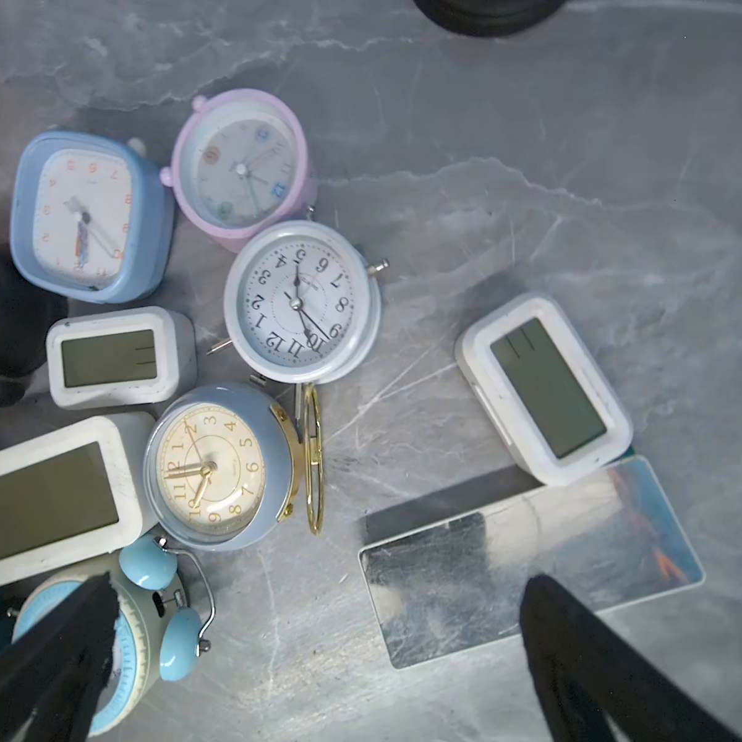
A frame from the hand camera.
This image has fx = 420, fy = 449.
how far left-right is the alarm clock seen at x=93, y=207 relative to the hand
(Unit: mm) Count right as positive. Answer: -144
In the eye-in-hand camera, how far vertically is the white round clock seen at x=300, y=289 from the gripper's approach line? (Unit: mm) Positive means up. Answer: 19
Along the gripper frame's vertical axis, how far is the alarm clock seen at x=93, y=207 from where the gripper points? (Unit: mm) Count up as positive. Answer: 53
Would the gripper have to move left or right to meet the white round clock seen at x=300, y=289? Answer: left
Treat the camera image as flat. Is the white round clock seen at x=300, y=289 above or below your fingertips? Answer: above
